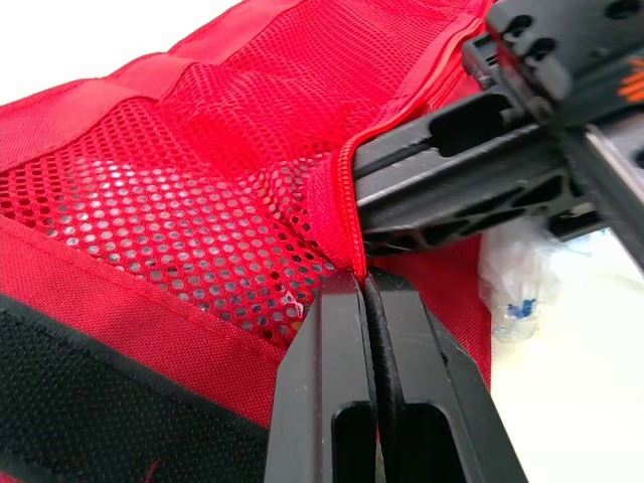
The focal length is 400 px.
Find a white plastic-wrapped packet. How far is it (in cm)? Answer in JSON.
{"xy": [519, 282], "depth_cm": 12.4}
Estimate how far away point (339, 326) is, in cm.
6.8
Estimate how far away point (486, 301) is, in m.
0.13
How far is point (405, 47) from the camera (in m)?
0.19
